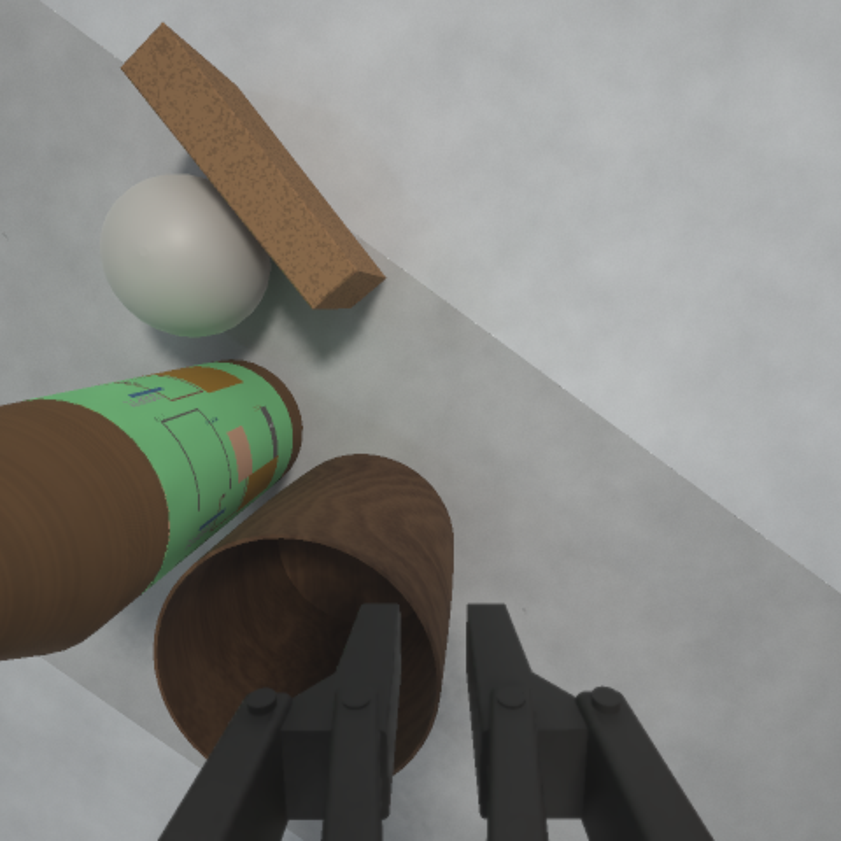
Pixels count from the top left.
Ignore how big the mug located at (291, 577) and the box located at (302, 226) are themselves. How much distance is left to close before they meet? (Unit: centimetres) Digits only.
7
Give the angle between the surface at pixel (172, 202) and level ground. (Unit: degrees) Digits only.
39
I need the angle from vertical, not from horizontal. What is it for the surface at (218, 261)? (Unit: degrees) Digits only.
43
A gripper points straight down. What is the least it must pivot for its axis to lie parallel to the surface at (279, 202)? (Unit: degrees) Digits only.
90
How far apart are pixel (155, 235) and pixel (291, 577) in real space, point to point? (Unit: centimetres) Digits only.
18
